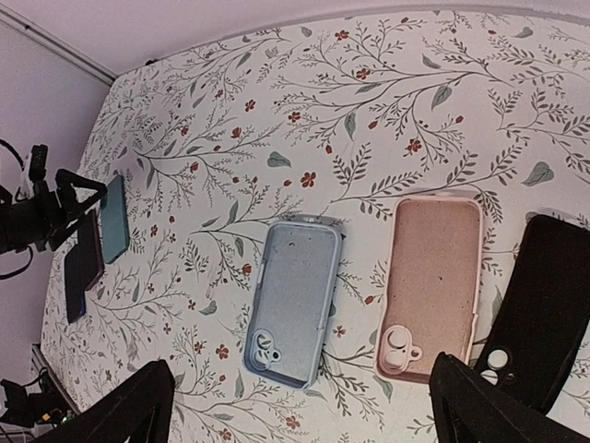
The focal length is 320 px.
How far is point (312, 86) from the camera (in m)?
0.338
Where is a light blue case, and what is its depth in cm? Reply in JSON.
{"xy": [298, 271], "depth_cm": 28.7}
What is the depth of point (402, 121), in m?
0.278
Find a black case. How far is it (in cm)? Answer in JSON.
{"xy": [541, 322], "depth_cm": 17.9}
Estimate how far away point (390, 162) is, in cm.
27.5
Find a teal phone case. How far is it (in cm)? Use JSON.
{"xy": [113, 208], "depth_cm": 47.1}
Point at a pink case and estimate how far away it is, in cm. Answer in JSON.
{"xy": [429, 316], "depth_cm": 22.4}
